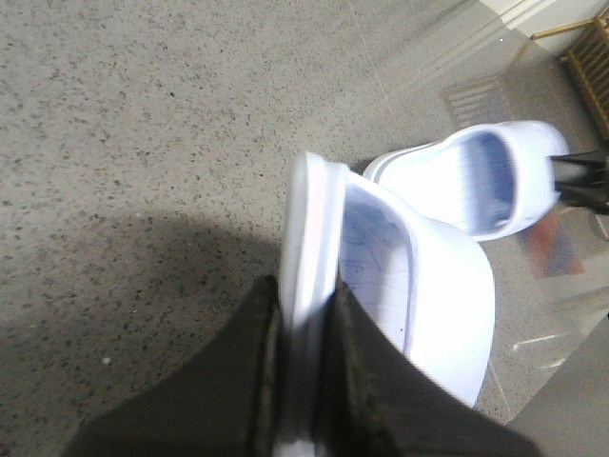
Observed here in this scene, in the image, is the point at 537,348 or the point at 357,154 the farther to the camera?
the point at 537,348

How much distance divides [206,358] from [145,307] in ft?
0.477

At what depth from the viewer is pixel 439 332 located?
0.157 m

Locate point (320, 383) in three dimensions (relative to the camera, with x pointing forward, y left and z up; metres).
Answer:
(0.109, -0.003, -0.041)

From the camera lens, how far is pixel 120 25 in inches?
10.52

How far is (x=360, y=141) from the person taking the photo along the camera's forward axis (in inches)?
16.01

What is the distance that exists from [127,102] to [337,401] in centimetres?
21.2

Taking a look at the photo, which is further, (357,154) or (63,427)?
(357,154)

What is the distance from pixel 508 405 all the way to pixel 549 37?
0.965 metres

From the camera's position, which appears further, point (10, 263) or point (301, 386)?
point (10, 263)

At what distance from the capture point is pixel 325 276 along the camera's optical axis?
0.114 meters

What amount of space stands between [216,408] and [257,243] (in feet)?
0.700

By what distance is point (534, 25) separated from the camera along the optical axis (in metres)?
1.045

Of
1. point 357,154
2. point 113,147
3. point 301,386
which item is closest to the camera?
point 301,386

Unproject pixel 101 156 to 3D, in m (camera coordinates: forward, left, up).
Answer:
(0.226, 0.098, 0.024)

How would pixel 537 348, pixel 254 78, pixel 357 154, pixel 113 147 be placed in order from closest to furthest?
pixel 113 147
pixel 254 78
pixel 357 154
pixel 537 348

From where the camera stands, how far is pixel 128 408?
6.1cm

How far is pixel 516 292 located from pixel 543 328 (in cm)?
5.9

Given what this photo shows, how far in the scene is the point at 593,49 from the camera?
107.2cm

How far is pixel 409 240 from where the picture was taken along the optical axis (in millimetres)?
161

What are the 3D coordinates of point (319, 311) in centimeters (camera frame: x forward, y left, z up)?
(11.3, -0.3, -2.5)

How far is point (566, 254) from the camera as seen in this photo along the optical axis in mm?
703

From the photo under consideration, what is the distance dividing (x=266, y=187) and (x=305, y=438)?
7.99 inches
